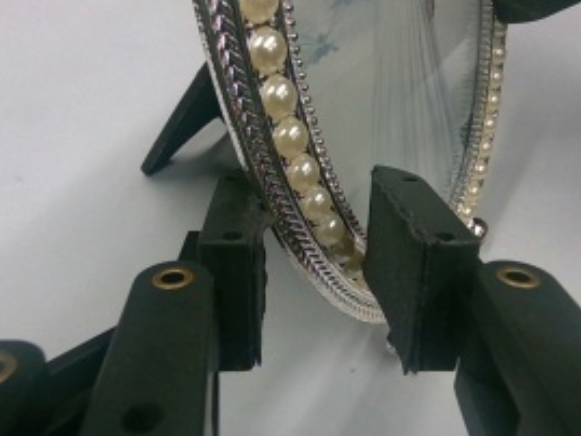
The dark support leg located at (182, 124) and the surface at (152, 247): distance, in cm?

Roughly 4.9 cm

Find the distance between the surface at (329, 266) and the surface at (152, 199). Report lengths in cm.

Roughly 11.0 cm

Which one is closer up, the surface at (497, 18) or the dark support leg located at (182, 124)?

The surface at (497, 18)

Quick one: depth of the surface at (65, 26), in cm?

Roughly 25.9 cm

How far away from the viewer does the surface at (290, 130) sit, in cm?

Roughly 8.4 cm

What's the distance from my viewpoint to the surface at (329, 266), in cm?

Roughly 9.9 cm

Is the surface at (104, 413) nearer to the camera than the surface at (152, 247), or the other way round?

The surface at (104, 413)

